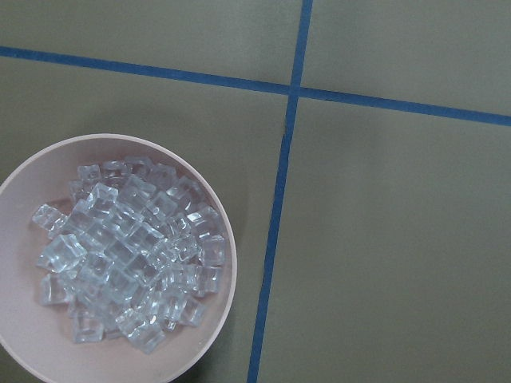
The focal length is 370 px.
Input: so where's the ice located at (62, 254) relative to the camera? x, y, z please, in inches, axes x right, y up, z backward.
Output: [-6.6, -2.2, -12.5]
